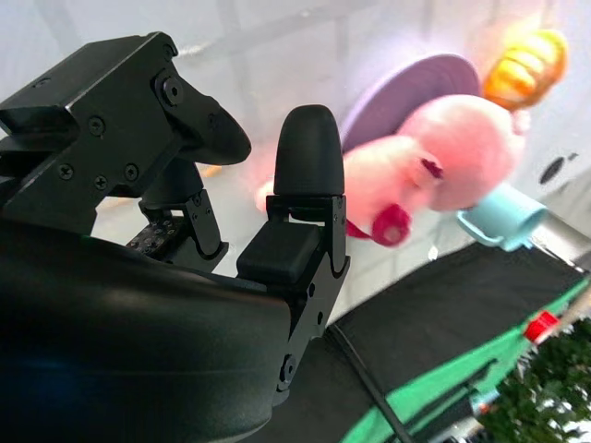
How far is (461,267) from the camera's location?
3.226 ft

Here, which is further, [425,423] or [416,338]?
[425,423]

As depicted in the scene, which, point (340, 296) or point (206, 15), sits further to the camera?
point (340, 296)

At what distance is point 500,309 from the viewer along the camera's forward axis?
92.7 centimetres

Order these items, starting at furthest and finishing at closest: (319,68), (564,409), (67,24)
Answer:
(564,409), (319,68), (67,24)

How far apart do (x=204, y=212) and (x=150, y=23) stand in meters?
0.141

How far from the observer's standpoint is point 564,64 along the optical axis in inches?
14.25

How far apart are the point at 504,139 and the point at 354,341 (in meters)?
0.639

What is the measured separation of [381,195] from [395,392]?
633 millimetres

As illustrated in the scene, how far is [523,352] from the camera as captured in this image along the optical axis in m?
1.194

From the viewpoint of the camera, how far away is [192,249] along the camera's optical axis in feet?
0.448

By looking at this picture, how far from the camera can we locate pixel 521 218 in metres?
0.453

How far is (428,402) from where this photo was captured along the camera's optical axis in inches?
36.96

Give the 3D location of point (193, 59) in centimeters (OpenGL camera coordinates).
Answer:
(-6.8, 10.7, -23.5)

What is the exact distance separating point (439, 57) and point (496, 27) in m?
0.115

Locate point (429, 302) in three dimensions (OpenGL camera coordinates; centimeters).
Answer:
(33.2, -19.7, -91.5)

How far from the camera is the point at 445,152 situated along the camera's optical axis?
30.0cm

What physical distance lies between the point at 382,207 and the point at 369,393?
606 millimetres

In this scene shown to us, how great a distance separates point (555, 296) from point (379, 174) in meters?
0.937

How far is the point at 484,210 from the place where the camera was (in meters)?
0.492

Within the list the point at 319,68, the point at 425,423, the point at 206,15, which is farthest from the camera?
the point at 425,423

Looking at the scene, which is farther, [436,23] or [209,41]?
[436,23]

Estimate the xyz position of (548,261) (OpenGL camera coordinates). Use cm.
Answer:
(70.9, -10.7, -102.3)
